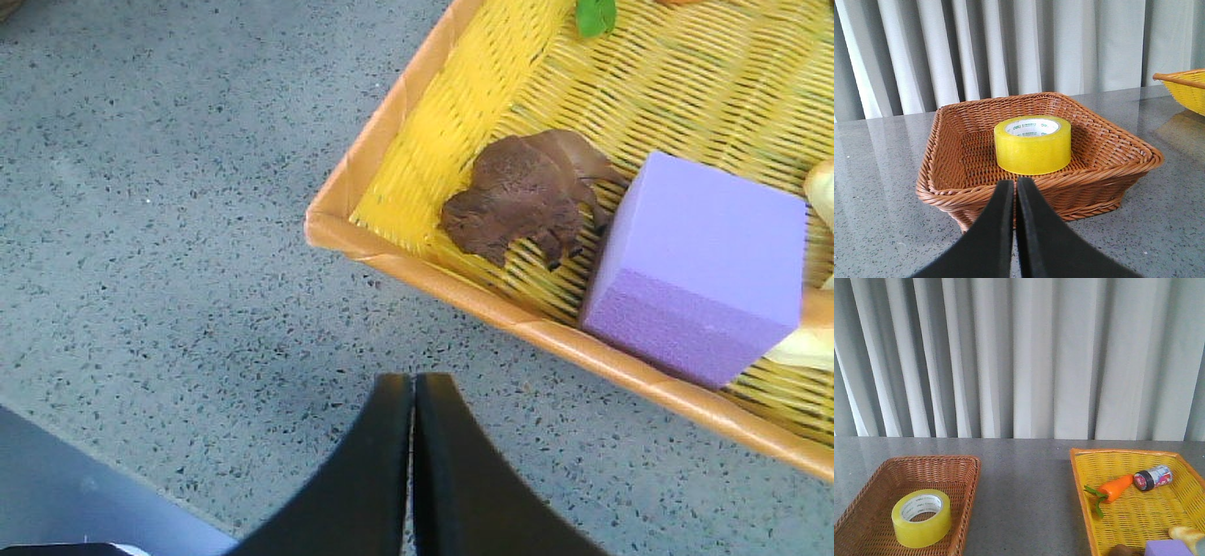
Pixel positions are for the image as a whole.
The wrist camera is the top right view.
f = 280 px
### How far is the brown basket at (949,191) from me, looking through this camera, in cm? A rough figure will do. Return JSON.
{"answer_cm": 24}

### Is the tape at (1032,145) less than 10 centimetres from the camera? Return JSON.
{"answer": false}

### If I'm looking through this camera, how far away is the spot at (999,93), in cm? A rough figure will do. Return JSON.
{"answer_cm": 78}

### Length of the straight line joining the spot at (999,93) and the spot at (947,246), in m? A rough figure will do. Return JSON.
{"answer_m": 0.55}

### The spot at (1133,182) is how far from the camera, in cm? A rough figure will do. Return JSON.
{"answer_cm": 28}

